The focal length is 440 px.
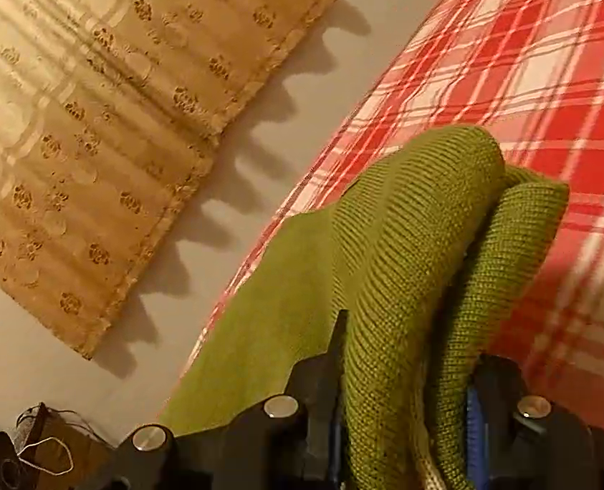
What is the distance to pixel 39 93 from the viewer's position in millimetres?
1183

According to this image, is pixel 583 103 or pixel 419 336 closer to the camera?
pixel 419 336

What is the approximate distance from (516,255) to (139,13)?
1457 millimetres

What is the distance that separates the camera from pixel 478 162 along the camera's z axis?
0.098 meters

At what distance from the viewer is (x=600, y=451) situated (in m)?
0.061

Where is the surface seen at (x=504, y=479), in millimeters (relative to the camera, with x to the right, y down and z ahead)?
(32, 42, 62)

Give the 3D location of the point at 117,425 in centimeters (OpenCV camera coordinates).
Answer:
(-74.9, 70.1, 151.6)

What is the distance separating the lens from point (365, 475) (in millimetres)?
79

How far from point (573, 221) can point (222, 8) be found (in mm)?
1371

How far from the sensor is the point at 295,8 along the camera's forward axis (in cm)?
132.1

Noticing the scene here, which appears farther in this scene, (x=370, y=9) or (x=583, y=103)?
(x=370, y=9)

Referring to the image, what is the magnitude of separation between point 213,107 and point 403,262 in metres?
1.309

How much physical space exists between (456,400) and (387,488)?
2.5 centimetres

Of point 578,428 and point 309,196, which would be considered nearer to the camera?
point 578,428

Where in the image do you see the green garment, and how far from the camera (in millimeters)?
[419, 229], 93 millimeters

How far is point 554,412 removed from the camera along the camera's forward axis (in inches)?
2.72

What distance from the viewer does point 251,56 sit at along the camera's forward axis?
1330 millimetres

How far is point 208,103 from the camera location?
1.289 meters
